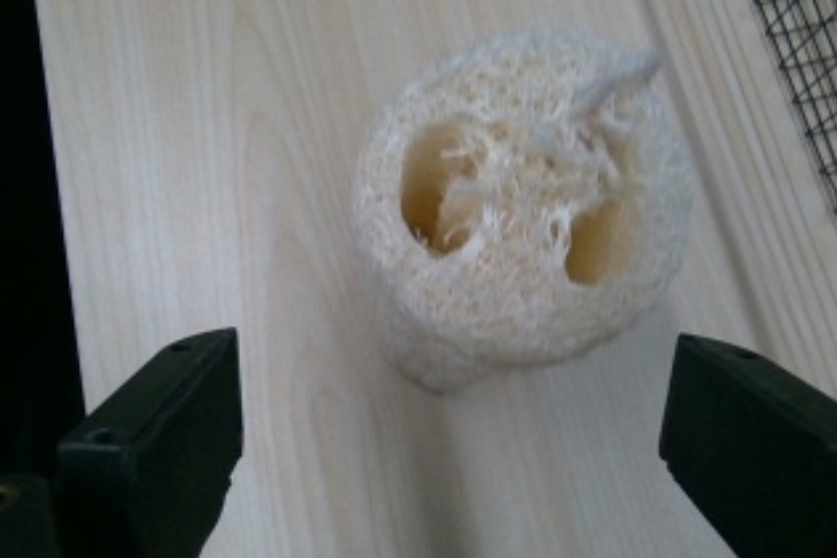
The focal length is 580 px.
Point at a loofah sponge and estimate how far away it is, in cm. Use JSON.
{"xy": [522, 192], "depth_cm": 10.1}
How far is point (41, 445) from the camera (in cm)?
27.2
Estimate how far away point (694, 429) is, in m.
0.090
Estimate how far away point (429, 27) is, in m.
0.200
